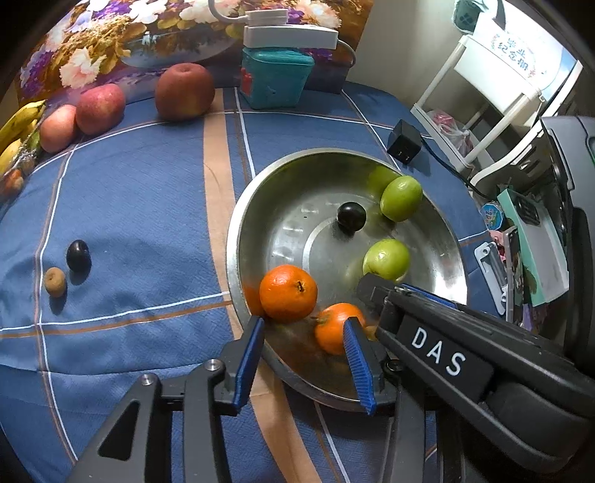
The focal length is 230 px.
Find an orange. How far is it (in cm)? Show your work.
Location: (288, 292)
Edge pixels: (259, 298), (317, 288)
Size in the image = √((317 − 259)² + (298 − 288)²) = 59 px
Physical size ≈ 3.8 cm
Depth = focal length × physical size ÷ size in the image = 230 × 3.8 ÷ 59 = 14.8 cm
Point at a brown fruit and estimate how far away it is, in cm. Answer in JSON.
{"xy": [185, 91], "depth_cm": 17.4}
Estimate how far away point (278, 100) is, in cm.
24.8
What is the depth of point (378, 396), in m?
0.063
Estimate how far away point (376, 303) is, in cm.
12.2
